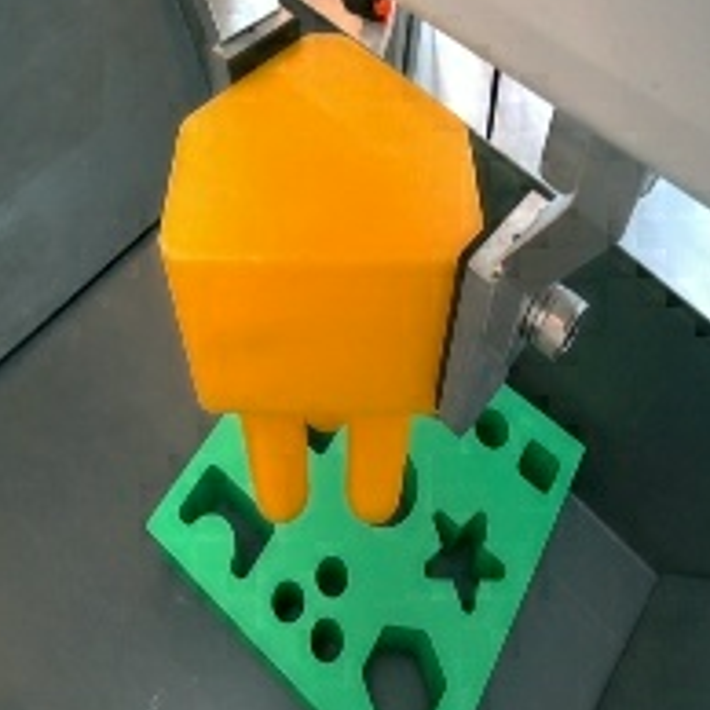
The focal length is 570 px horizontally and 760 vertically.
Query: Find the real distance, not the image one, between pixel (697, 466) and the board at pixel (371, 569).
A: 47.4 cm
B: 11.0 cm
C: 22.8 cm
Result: C
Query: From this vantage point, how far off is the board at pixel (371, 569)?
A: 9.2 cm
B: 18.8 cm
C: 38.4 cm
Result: C
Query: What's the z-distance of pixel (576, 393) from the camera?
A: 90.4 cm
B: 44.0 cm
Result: B
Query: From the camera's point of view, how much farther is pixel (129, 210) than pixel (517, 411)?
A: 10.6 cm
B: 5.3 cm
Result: A
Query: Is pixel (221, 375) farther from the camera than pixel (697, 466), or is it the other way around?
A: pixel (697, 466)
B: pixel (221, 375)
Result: A
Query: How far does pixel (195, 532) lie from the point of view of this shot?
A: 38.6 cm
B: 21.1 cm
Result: A
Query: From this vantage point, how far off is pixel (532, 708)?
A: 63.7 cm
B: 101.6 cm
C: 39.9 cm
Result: C
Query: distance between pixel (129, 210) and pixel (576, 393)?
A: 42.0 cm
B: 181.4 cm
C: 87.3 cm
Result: A
